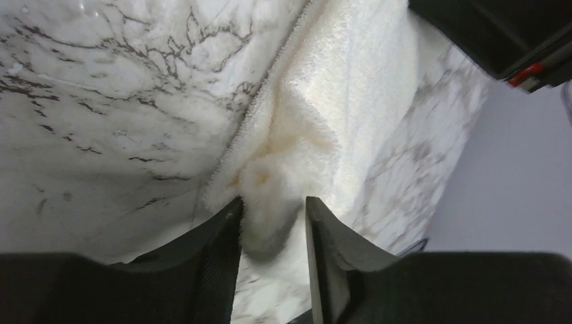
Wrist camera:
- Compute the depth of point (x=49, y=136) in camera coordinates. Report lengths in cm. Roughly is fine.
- 9 centimeters
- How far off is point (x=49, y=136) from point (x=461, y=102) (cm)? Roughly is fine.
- 55 centimeters
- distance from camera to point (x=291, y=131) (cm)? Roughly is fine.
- 15 centimeters
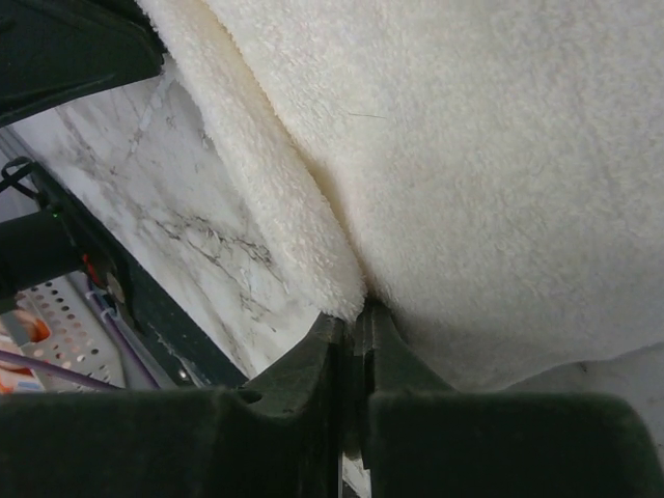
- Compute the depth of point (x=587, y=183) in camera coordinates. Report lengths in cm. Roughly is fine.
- 8 centimeters
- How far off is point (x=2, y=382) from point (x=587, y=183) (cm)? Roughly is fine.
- 70 centimeters
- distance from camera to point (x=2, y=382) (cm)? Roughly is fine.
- 59 centimeters
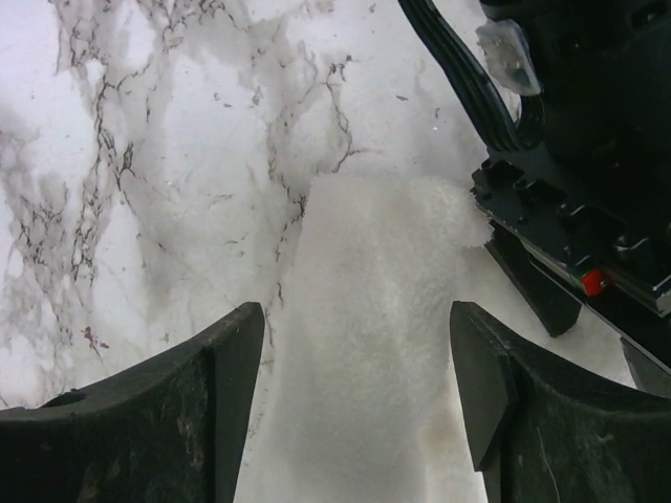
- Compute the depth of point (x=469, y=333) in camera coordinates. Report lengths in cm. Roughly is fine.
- 12 centimeters
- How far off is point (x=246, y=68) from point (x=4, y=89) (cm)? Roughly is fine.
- 12 centimeters
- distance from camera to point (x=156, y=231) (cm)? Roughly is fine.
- 23 centimeters
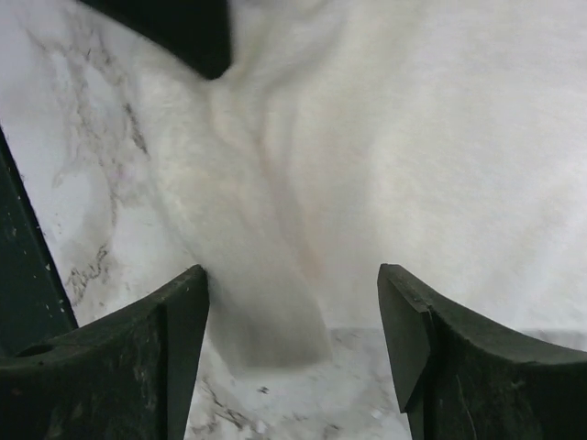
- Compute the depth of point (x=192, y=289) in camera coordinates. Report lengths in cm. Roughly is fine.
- 12 centimeters
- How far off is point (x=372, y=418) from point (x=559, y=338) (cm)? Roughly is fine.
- 11 centimeters
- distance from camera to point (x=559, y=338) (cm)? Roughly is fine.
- 21 centimeters
